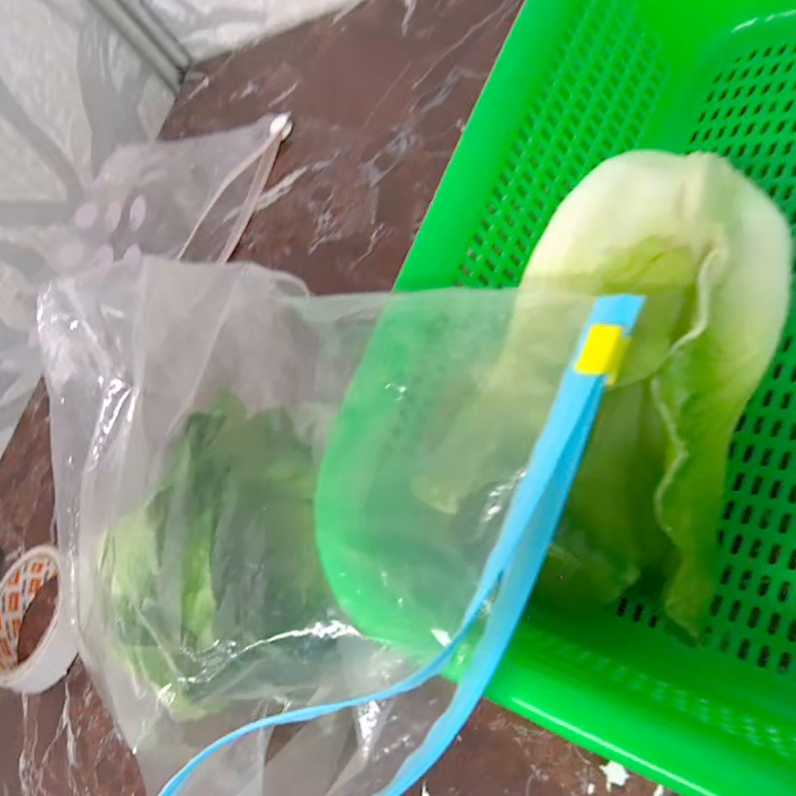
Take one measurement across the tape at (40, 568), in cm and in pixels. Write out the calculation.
Physical size ≈ 9.9 cm
Opposite edges: (28, 550), (28, 693)
Size in pixels = 693 − 550 = 143 px
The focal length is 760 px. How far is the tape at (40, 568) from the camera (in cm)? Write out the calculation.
Distance = focal length × physical size / size in pixels = 760 × 9.9 / 143 = 52.6 cm
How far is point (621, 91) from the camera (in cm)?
37.2
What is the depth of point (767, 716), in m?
0.26
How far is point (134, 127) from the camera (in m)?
0.84
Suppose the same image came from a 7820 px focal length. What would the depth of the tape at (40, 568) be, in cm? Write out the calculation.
Distance = focal length × physical size / size in pixels = 7820 × 9.9 / 143 = 541.4 cm
